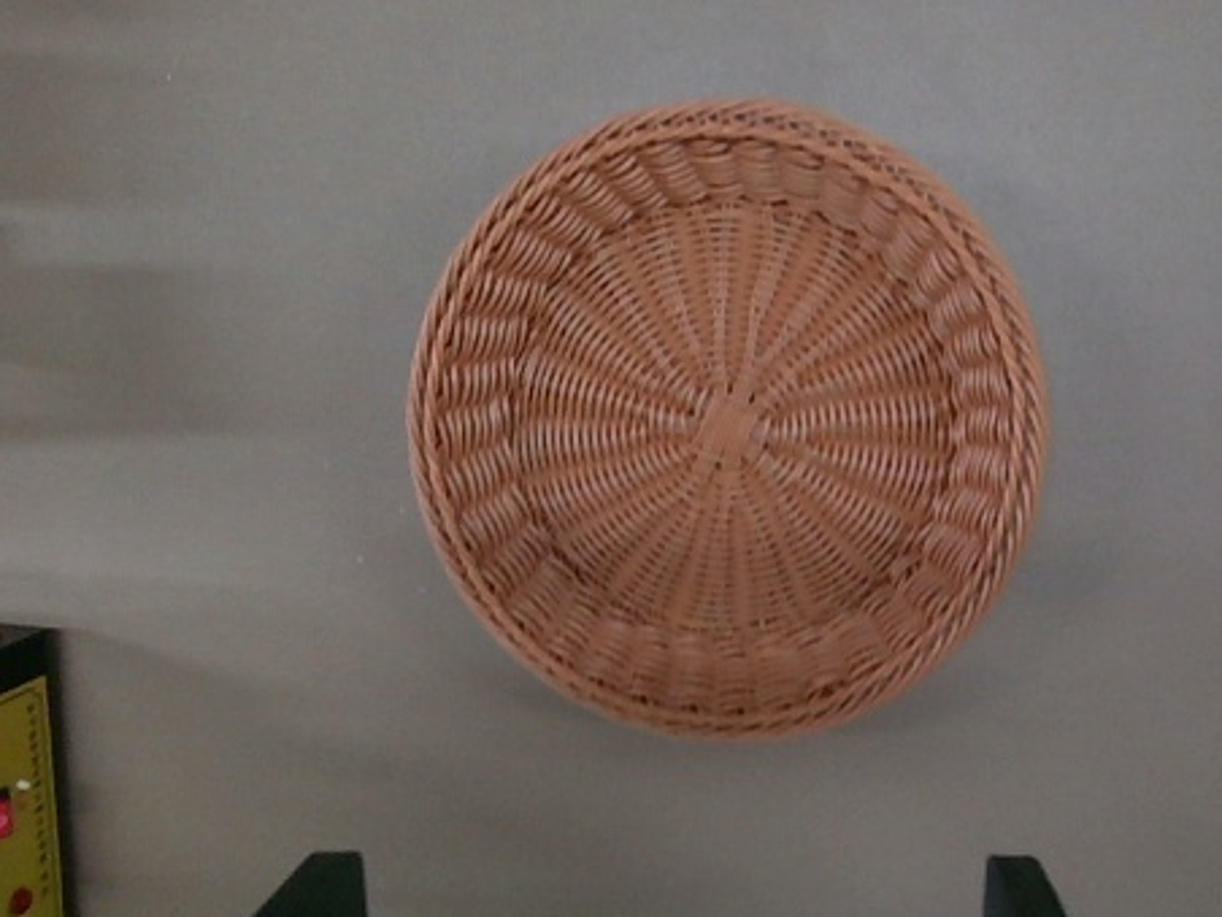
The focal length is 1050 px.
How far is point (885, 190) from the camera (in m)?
0.456
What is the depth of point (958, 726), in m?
0.561
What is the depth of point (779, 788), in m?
0.573
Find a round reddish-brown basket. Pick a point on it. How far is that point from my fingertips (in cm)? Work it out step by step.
Where the fingertips would meet: at (683, 869), depth ≈ 16.3 cm
Round reddish-brown basket: at (728, 417), depth ≈ 52.3 cm
Forward = object depth - fingertip depth = 52.3 - 16.3 = 36.0 cm
Right of the fingertips ≈ -0.4 cm
Down from the fingertips ≈ -11.0 cm
Total distance = √(forward² + right² + down²) = √(36.0² + (-0.4)² + (-11.0)²) = 37.6 cm
